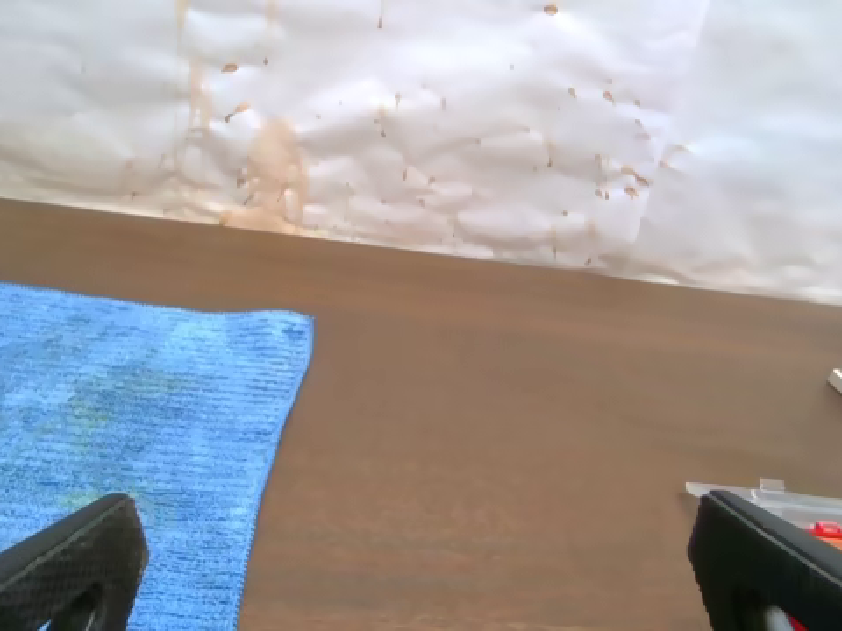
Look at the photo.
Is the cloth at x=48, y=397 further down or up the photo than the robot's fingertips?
up

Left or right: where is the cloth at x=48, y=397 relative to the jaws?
left

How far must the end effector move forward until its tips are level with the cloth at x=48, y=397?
8.0 in

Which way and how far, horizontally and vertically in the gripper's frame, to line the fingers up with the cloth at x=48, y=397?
left by 9.1 in, down by 4.9 in

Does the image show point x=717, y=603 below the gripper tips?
yes

